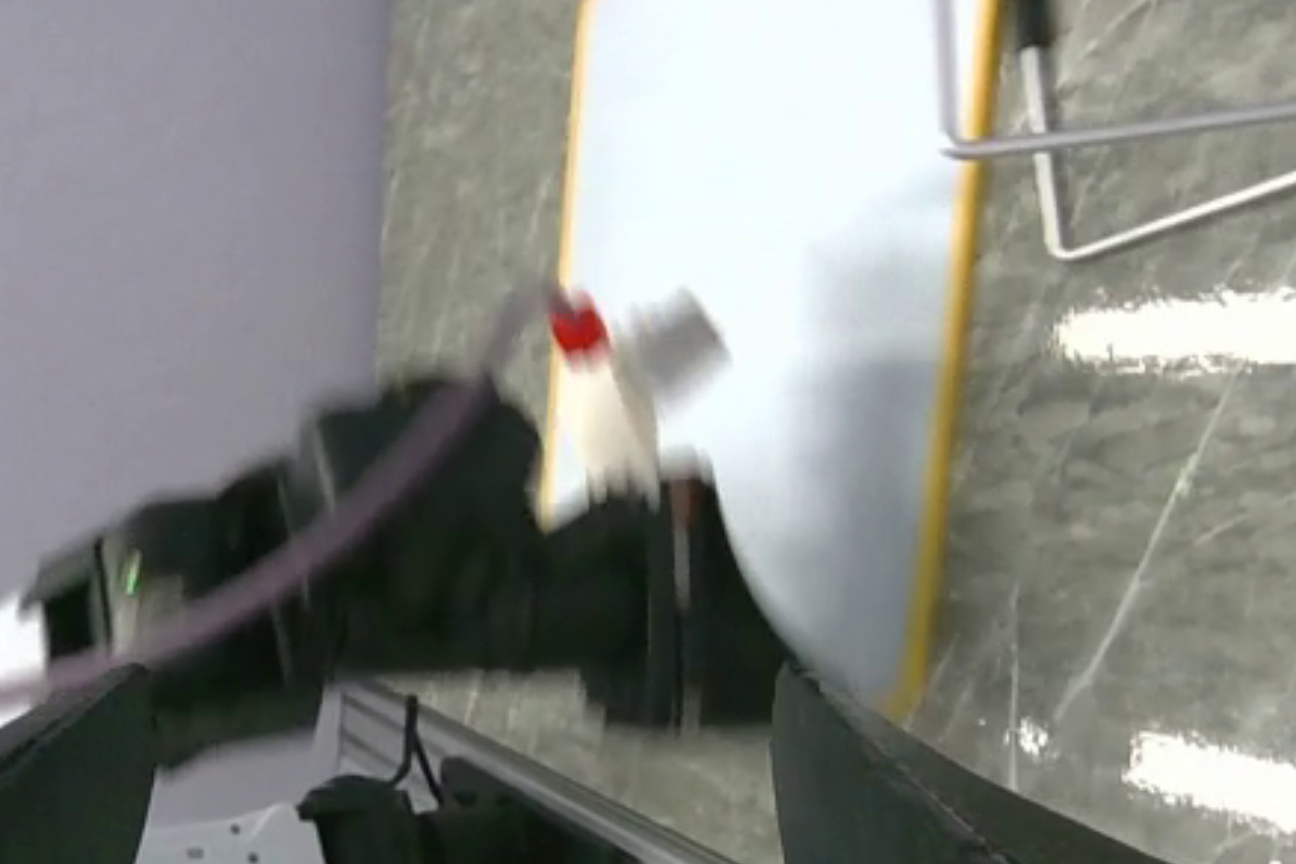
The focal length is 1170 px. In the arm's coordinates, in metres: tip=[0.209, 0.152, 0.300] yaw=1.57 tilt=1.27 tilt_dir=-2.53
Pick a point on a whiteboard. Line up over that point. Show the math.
Whiteboard: at (770, 223)
Spot straight below the gripper: right of the image
Error right in the image ≈ -0.266 m
Error up in the image ≈ 0.173 m
Image right, in the arm's axes = (cos(yaw), sin(yaw)) = (cos(1.57), sin(1.57)) = (0.001, 1.000)
Image up, in the arm's axes = (-sin(yaw), cos(yaw)) = (-1.000, 0.001)
Move = error right × image right + error up × image up = -0.266 × (0.001, 1.000) + 0.173 × (-1.000, 0.001) = (-0.173, -0.266) m
New position = tip + move = (0.209, 0.152) + (-0.173, -0.266) = (0.036, -0.114) m
Length of the move = √((-0.173)² + (-0.266)²) = 0.317 m
Lined up already (within 0.02 m)? 0.317 ≥ 0.02, so no
